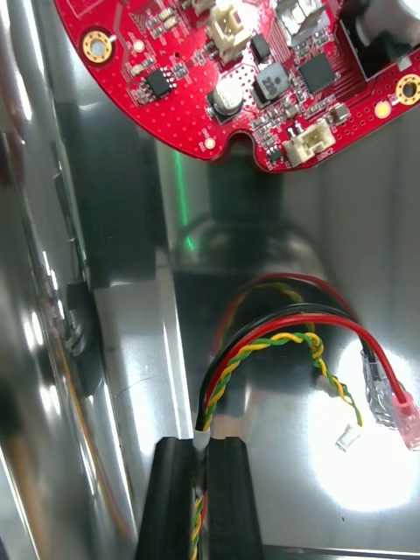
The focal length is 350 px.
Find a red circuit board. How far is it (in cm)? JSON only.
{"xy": [184, 119], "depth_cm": 7.6}
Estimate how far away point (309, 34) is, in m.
0.072
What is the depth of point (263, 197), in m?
0.095
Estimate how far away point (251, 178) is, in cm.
9.4
